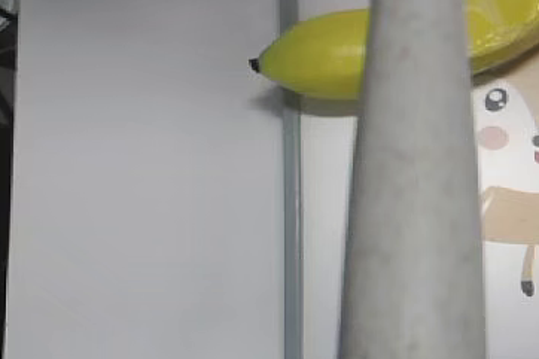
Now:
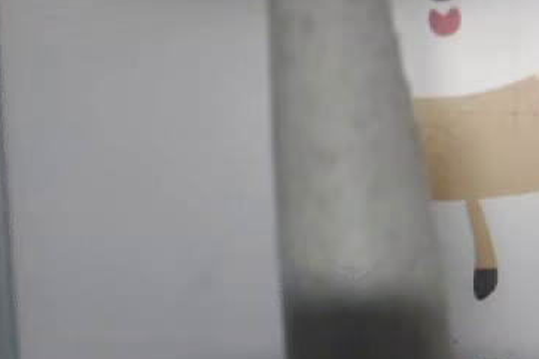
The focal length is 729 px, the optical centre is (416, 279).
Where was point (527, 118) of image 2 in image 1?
out of view
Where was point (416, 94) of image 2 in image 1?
[528, 191]
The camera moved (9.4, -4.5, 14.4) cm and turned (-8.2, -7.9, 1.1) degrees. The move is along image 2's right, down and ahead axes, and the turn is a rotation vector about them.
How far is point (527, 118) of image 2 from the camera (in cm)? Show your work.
Match in image 1: out of view, so can't triangulate
Depth ≈ 16.4 cm
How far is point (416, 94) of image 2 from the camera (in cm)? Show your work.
Match in image 1: (528, 191)
Lens distortion: small
Without the rotation = (528, 191) rotated by (8.2, 7.9, -1.1) degrees = (636, 74)
Shift in x = 636 − 416 = 220 px
Pixels from centre = 636 − 416 = 220 px
Depth = (focal length × move right − pixels from centre × move ahead) ÷ shift = (729 × 9.4 − 220 × 14.4) ÷ 220 = (6852.6 − 3168) ÷ 220 = 3684.6 ÷ 220 = 16.7 cm
